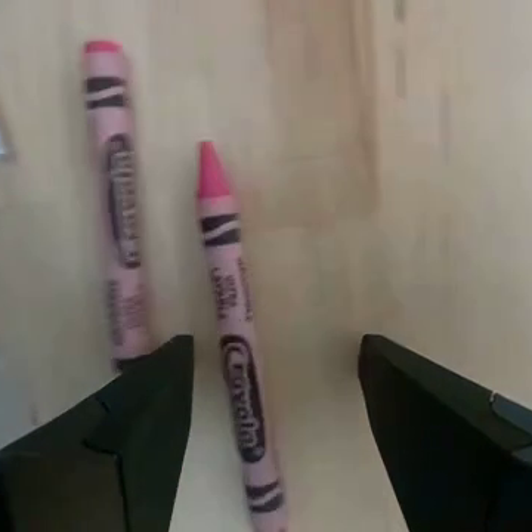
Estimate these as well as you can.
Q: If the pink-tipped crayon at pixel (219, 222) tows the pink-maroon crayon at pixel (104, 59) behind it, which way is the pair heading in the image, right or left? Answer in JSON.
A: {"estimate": "right"}
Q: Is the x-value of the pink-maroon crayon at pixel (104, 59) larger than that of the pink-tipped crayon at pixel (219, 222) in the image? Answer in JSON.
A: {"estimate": "no"}
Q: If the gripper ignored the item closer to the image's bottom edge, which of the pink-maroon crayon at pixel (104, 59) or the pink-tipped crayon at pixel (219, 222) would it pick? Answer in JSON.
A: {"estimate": "the pink-maroon crayon"}
